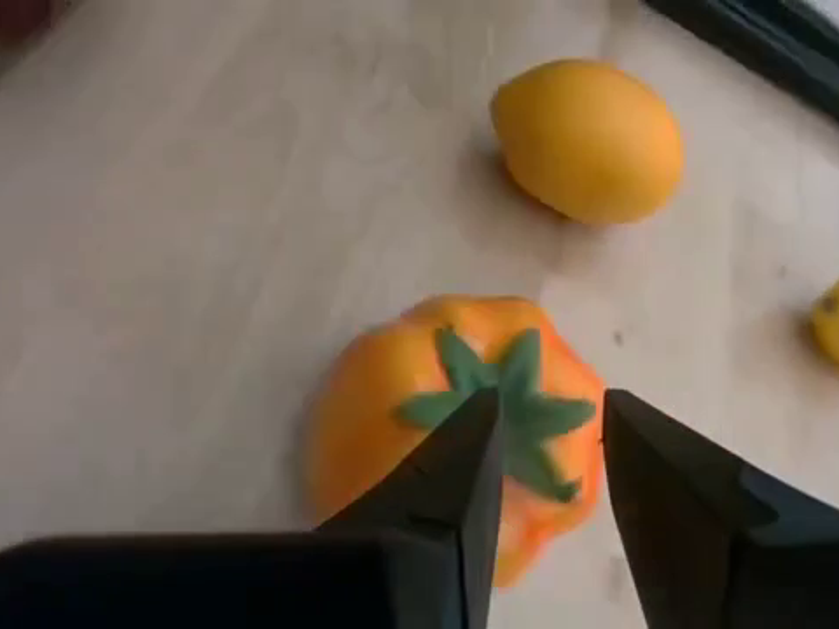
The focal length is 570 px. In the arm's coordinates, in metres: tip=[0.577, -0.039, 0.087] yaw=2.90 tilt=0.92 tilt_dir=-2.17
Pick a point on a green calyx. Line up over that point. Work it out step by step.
Green calyx: at (542, 416)
Spot straight below the gripper: (522, 434)
Gap right in the image ≈ 0.004 m
Gap up in the image ≈ 0.004 m
Image right, in the arm's axes = (cos(yaw), sin(yaw)) = (cos(2.90), sin(2.90)) = (-0.971, 0.239)
Image up, in the arm's axes = (-sin(yaw), cos(yaw)) = (-0.239, -0.971)
Move = gap right * image right + gap up * image up = 0.004 * (-0.971, 0.239) + 0.004 * (-0.239, -0.971) = (-0.005, -0.003) m
Target = tip + move = (0.577, -0.039) + (-0.005, -0.003) = (0.572, -0.042) m
Distance to move = sqrt((-0.005)^2 + (-0.003)^2) = 0.006 m
Lined up before the move (within 0.02 m)? 0.006 < 0.02, so yes
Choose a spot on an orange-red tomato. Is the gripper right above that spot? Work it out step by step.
Orange-red tomato: at (469, 343)
Spot straight below the gripper: (522, 434)
Gap right in the image ≈ -0.011 m
Gap up in the image ≈ 0.022 m
Image right, in the arm's axes = (cos(yaw), sin(yaw)) = (cos(2.90), sin(2.90)) = (-0.971, 0.239)
Image up, in the arm's axes = (-sin(yaw), cos(yaw)) = (-0.239, -0.971)
Move = gap right * image right + gap up * image up = -0.011 * (-0.971, 0.239) + 0.022 * (-0.239, -0.971) = (0.005, -0.024) m
Target = tip + move = (0.577, -0.039) + (0.005, -0.024) = (0.582, -0.063) m
Distance to move = sqrt(0.005^2 + (-0.024)^2) = 0.025 m
Lined up (within 0.02 m)? 0.025 >= 0.02, so no
